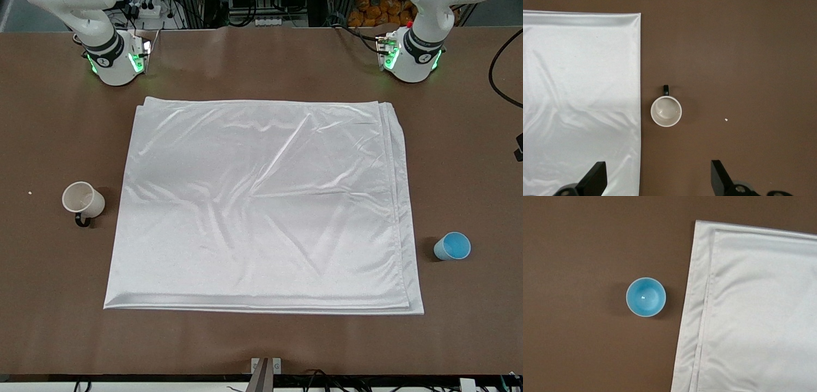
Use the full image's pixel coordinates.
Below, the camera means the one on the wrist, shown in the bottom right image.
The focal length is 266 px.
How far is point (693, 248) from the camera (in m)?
0.585
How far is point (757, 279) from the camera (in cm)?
58.8
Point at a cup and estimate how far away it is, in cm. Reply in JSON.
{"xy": [646, 297], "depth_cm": 58.7}
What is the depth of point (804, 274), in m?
0.586
